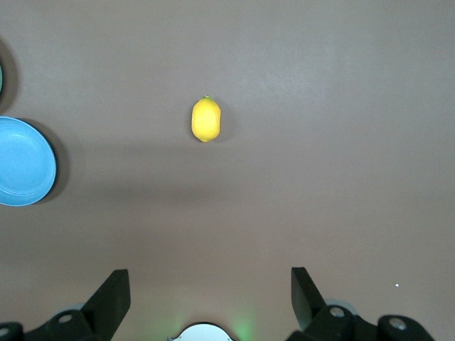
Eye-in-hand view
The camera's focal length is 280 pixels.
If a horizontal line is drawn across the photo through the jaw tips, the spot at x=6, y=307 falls below it.
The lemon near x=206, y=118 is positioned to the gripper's left.
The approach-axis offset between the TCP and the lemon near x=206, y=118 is 39 centimetres.
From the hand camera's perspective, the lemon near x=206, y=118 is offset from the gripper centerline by 12 centimetres up.
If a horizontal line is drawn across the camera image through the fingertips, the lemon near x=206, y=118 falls above it.
